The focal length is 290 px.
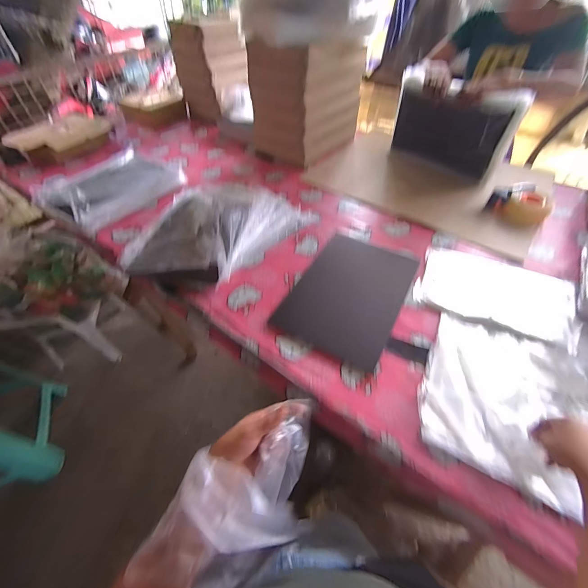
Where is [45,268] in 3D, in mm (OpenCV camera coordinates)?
(-1031, -107, 1205)

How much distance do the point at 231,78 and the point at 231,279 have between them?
112.8cm

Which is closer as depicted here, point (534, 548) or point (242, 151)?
point (534, 548)

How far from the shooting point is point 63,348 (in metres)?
1.456

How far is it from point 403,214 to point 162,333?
1285mm

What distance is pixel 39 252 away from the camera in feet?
3.920

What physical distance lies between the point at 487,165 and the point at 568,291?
53.6cm

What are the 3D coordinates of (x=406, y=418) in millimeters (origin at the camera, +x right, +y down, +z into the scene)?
(200, 223, 519)

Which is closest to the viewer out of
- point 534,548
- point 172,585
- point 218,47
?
point 172,585

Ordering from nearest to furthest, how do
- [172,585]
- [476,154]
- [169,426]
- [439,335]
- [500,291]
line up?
[172,585] < [439,335] < [500,291] < [476,154] < [169,426]

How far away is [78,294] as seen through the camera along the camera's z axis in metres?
1.303

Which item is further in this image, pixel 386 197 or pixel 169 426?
pixel 169 426

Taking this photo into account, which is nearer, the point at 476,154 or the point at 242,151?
the point at 476,154

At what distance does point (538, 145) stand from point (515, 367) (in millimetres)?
1536

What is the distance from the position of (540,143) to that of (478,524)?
5.948 ft

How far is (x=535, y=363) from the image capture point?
585mm

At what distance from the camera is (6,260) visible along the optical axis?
1.167 metres

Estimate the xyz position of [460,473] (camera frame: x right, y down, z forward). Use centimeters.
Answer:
(26.8, 29.0, 46.9)

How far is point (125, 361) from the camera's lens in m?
1.520

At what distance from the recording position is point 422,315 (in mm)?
671

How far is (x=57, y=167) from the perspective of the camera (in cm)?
117.7

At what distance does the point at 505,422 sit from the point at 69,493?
5.666 ft

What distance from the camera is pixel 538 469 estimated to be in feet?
1.487
